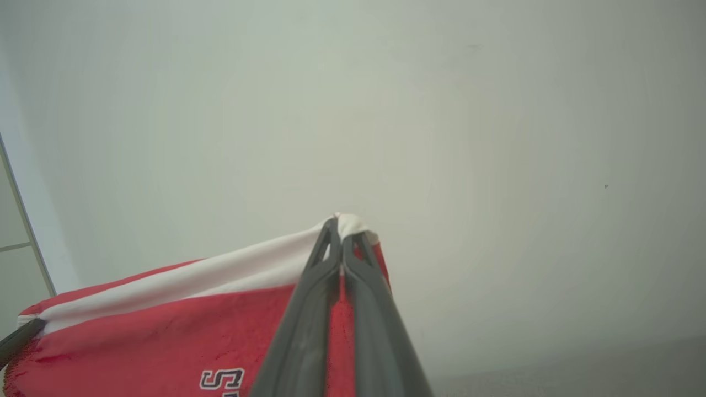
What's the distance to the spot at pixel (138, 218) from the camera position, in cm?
64.2
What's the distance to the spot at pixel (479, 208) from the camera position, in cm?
53.0
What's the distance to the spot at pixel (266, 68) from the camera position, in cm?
54.9
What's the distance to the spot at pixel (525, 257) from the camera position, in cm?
52.4
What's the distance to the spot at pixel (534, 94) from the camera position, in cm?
47.9
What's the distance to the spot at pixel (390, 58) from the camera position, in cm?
51.2
